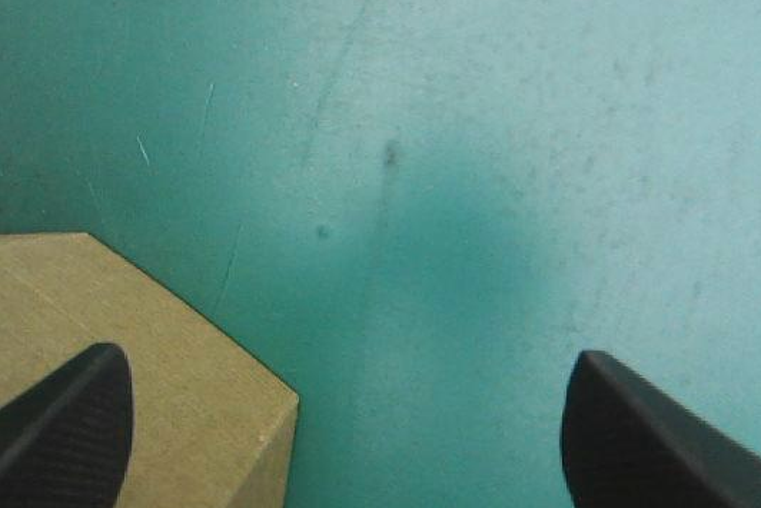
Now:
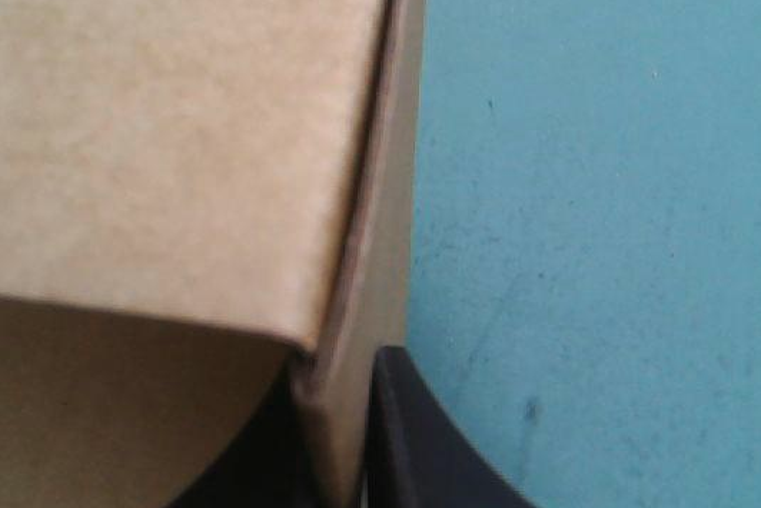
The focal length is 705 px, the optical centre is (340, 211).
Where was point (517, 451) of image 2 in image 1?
[375, 198]
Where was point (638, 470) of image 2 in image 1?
[511, 203]
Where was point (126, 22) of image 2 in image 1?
out of view
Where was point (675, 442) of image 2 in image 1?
[555, 167]
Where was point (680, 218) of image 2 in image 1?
out of view
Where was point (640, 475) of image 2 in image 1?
[513, 209]
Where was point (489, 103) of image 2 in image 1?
out of view
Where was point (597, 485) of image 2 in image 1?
[464, 225]
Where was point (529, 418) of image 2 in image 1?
[390, 164]
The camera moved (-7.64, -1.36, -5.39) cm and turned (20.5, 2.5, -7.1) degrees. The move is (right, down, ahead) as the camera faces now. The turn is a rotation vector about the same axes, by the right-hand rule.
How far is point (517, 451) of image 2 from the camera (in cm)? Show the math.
Same point in image 1: (375, 198)
Lens distortion: small
Corrected for the turn = (375, 198) rotated by (-20.5, -2.5, 7.1) degrees = (330, 462)
Shift in x = 330 - 517 = -187 px
Pixels from centre = 330 - 340 = -10 px
Depth = (focal length * move right - pixels from centre * move ahead) / shift = (705 * (-7.64) - (-10) * (-5.39)) / (-187) = (-5386.2 - 53.9) / (-187) = -5440.1 / (-187) = 29.1 cm
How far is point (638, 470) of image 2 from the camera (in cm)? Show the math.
Same point in image 1: (511, 203)
Lens distortion: small
Corrected for the turn = (511, 203) rotated by (-20.5, -2.5, 7.1) degrees = (472, 485)
Shift in x = 472 - 638 = -166 px
Pixels from centre = 472 - 340 = 132 px
Depth = (focal length * move right - pixels from centre * move ahead) / shift = (705 * (-7.64) - 132 * (-5.39)) / (-166) = (-5386.2 - (-711.48)) / (-166) = -4674.72 / (-166) = 28.2 cm
